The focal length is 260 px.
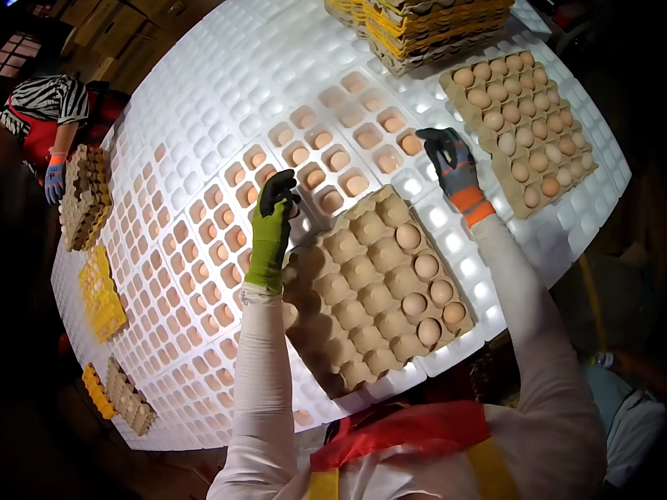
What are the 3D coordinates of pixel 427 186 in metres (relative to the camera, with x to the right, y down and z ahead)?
(0.163, -0.108, 0.412)

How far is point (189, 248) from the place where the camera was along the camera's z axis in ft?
1.747

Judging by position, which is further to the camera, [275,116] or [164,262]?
[164,262]

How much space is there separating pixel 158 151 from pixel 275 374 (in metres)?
0.650

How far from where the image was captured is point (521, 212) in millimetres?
363

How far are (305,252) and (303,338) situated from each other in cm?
15.0

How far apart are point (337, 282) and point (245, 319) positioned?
17.3cm

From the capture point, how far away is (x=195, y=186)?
0.517 metres

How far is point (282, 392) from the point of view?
1.024ft

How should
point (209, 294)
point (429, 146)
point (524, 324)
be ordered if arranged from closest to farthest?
point (524, 324) → point (429, 146) → point (209, 294)

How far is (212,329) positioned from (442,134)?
24.06 inches

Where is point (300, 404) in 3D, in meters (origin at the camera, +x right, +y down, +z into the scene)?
(-0.069, 0.344, 0.491)

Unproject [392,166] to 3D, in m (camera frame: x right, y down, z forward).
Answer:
(0.112, -0.157, 0.459)

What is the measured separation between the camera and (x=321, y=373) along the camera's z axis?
0.425 metres

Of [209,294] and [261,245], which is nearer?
[261,245]

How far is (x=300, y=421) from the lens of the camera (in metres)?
0.504

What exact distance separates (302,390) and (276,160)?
481 mm

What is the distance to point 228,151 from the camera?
1.617ft

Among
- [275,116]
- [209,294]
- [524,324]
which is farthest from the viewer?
[209,294]

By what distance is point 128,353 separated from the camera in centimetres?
63.5

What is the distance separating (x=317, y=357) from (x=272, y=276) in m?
0.183

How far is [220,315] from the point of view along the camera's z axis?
533 mm
